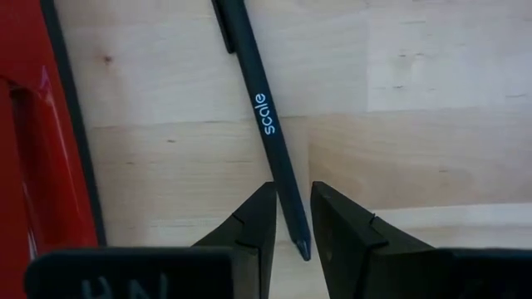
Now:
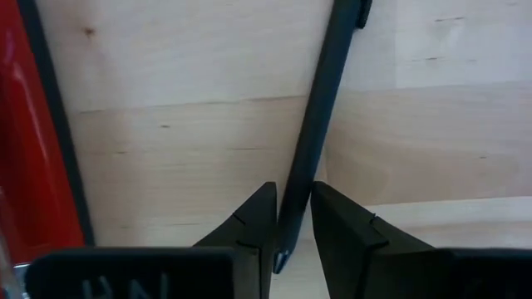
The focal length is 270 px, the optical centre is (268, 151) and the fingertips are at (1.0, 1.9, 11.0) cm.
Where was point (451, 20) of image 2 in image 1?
[413, 55]
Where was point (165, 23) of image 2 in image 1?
[172, 55]
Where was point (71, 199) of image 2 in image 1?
[88, 204]
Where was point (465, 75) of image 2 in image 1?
[426, 102]
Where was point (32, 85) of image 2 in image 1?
[59, 106]
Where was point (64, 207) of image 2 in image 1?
[81, 210]
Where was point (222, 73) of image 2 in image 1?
[219, 97]
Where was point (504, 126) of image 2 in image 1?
[462, 145]
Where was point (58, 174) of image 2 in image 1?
[77, 182]
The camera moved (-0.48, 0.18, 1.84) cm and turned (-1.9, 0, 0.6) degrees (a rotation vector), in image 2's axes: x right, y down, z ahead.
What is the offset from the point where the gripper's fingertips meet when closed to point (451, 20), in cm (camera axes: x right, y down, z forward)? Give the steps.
In image 1: (413, 55)
Lens distortion: small
Without the rotation = (413, 55) rotated by (1.9, 0, -0.6) degrees = (414, 43)
Parallax in x = 414 - 451 = -37 px
Pixels from centre = 414 - 268 = 146 px
Depth = (focal length · move right - pixels from centre · move ahead) / parallax = (270 · (-0.48) - 146 · 1.84) / (-37) = (-129.6 - 268.64) / (-37) = -398.24 / (-37) = 10.8 cm
Right of the camera = (x - centre x) · depth / focal length = (451 - 268) · 10.8 / 270 = 7.3 cm
Down from the camera = (y - centre y) · depth / focal length = (20 - 151) · 10.8 / 270 = -5.2 cm
From the fingertips = (right, down, depth) - fingertips = (7.3, -5.2, 10.8) - (1.0, 1.9, 11.0) = (6.3, -7.1, -0.2) cm
Would closing now pinch that exact spot? no
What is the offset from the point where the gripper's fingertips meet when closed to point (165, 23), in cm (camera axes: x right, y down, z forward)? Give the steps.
In image 1: (172, 55)
Lens distortion: small
Without the rotation = (172, 55) rotated by (1.9, 0, -0.6) degrees = (170, 46)
Parallax in y = 46 - 23 = 23 px
Pixels from centre = 46 - 151 = -105 px
Depth = (focal length · move down - pixels from centre · move ahead) / parallax = (270 · 0.18 - (-105) · 1.84) / 23 = (48.6 - (-193.2)) / 23 = 241.8 / 23 = 10.5 cm
Right of the camera = (x - centre x) · depth / focal length = (165 - 268) · 10.5 / 270 = -4.0 cm
Down from the camera = (y - centre y) · depth / focal length = (23 - 151) · 10.5 / 270 = -5.0 cm
From the fingertips = (right, down, depth) - fingertips = (-4.0, -5.0, 10.5) - (1.0, 1.9, 11.0) = (-5.0, -6.9, -0.5) cm
Would closing now pinch that exact spot? no
